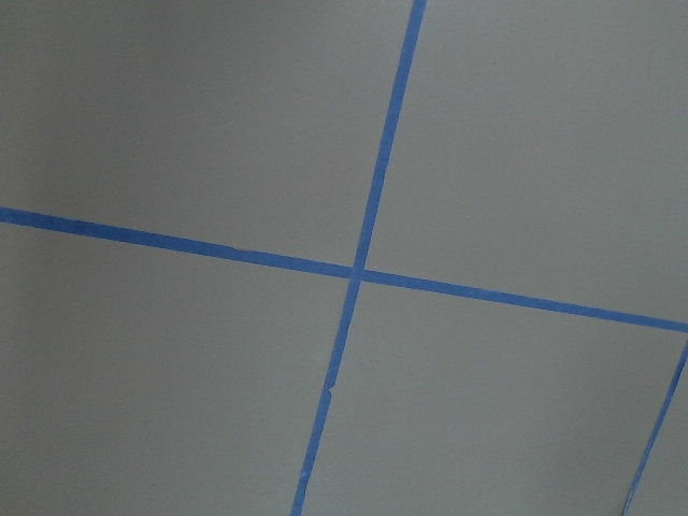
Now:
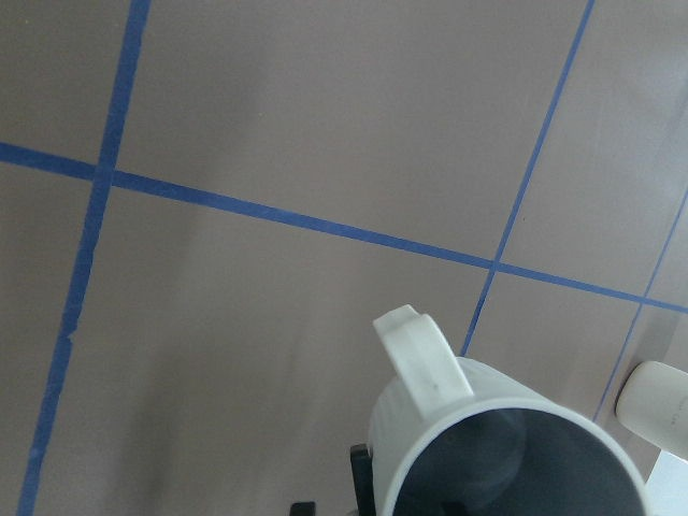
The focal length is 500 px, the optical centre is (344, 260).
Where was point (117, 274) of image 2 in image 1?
[363, 345]
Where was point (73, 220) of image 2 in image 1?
[336, 307]
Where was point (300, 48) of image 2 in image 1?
[501, 161]
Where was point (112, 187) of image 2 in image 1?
[361, 282]
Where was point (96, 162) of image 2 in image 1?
[352, 265]
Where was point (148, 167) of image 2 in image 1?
[386, 265]
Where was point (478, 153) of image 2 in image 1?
[670, 224]
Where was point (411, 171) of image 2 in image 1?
[601, 247]
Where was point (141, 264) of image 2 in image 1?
[379, 337]
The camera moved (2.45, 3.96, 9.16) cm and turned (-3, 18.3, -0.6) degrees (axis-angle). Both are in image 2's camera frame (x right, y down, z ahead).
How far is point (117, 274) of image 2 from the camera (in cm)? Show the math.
In image 1: (363, 345)
Lens distortion: small
Without the rotation = (363, 345) rotated by (3, -18.3, 0.6) degrees = (199, 320)
Parallax in x = 199 − 117 = 82 px
Pixels from centre = 199 − 344 = -145 px
Depth = (focal length × move right − pixels from centre × move ahead) / parallax = (500 × 2.45 − (-145) × 9.16) / 82 = (1225 − (-1328.2)) / 82 = 2553.2 / 82 = 31.1 cm
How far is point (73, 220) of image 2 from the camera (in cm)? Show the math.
In image 1: (336, 307)
Lens distortion: small
Without the rotation = (336, 307) rotated by (3, -18.3, 0.6) degrees = (170, 281)
Parallax in x = 170 − 73 = 97 px
Pixels from centre = 170 − 344 = -174 px
Depth = (focal length × move right − pixels from centre × move ahead) / parallax = (500 × 2.45 − (-174) × 9.16) / 97 = (1225 − (-1593.84)) / 97 = 2818.84 / 97 = 29.1 cm
